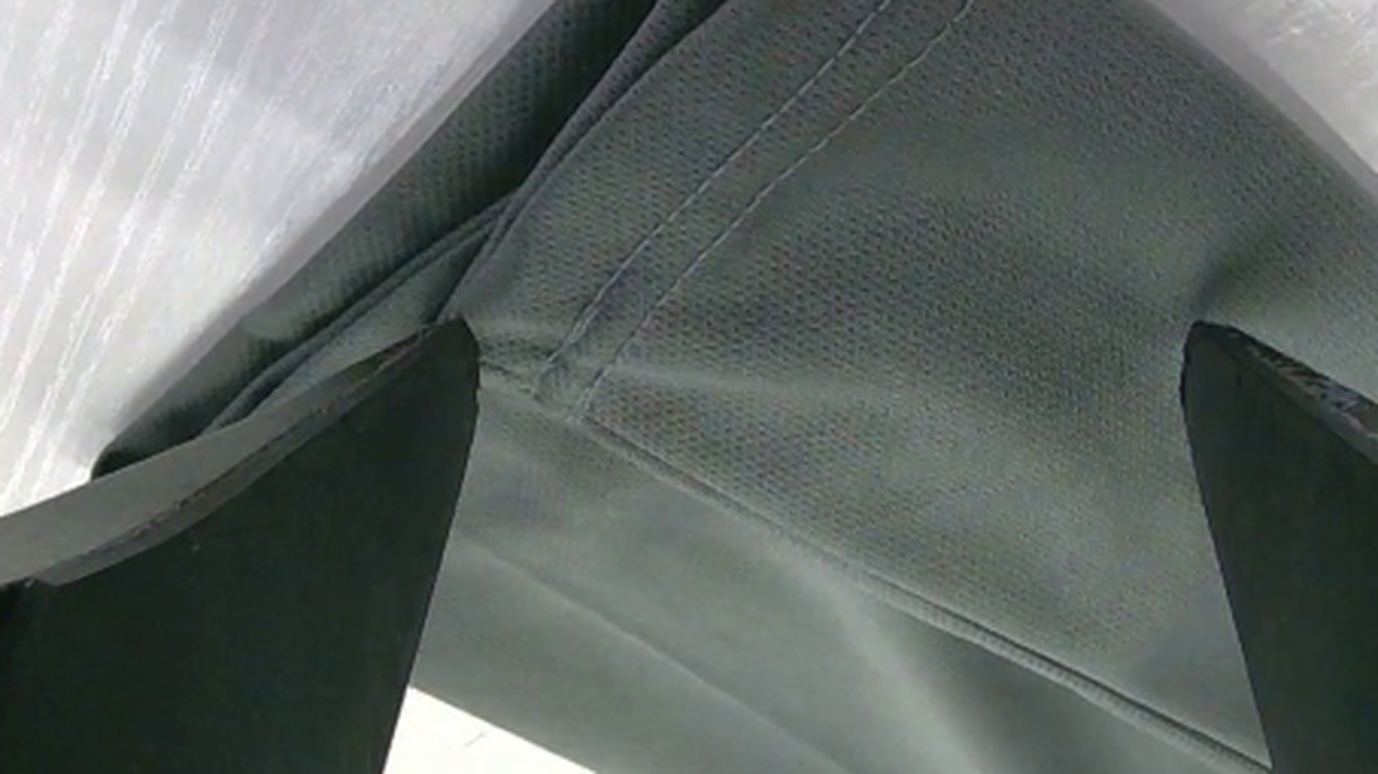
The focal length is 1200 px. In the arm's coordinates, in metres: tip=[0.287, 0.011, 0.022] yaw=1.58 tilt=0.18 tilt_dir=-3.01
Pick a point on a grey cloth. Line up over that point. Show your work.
Grey cloth: pixel (836, 226)
Where the gripper would land: (826, 350)
Error right in the picture ~ 0.001 m
Error up in the picture ~ 0.022 m
Picture right, in the arm's axes = (cos(yaw), sin(yaw)) = (cos(1.58), sin(1.58)) = (-0.009, 1.000)
Picture up, in the arm's axes = (-sin(yaw), cos(yaw)) = (-1.000, -0.009)
Move = error right * picture right + error up * picture up = 0.001 * (-0.009, 1.000) + 0.022 * (-1.000, -0.009) = (-0.022, 0.001) m
New position = tip + move = (0.287, 0.011) + (-0.022, 0.001) = (0.265, 0.012) m
Length of the move = sqrt((-0.022)**2 + 0.001**2) = 0.022 m
Lined up before the move (within 0.02 m)? 0.022 >= 0.02, so no
